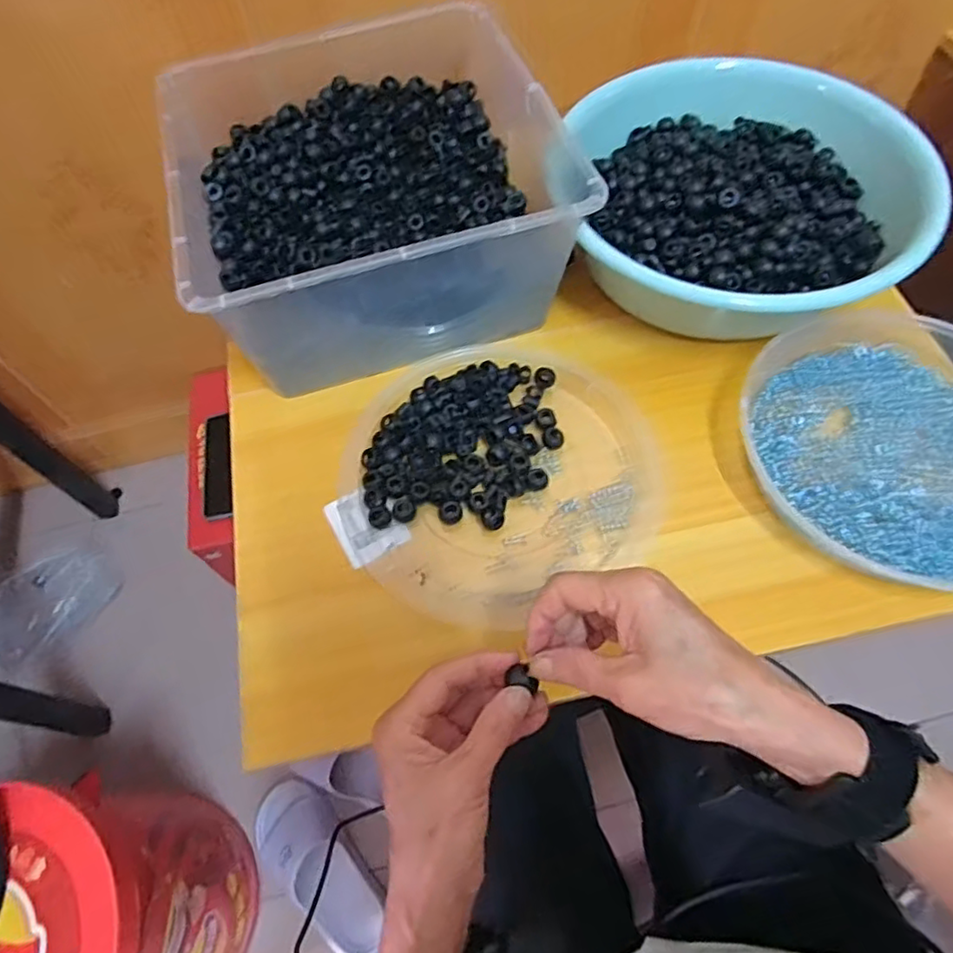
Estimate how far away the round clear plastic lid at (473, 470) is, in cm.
48.5
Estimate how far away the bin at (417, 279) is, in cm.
55.0
